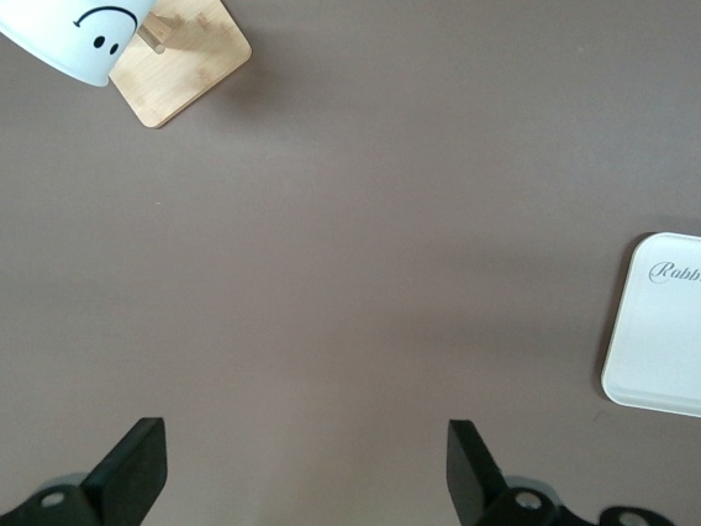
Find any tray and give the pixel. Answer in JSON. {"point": [674, 333]}
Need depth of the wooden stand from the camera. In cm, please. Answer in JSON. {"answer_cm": 56.2}
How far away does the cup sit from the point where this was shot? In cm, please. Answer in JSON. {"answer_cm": 29.7}
